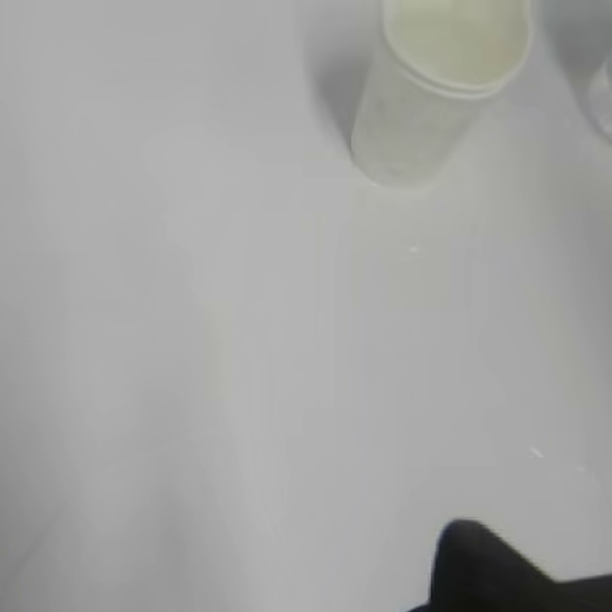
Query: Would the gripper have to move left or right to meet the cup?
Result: Right
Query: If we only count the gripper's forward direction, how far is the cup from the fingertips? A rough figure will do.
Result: ~11 inches
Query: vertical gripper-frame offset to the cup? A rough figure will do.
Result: 3 inches up
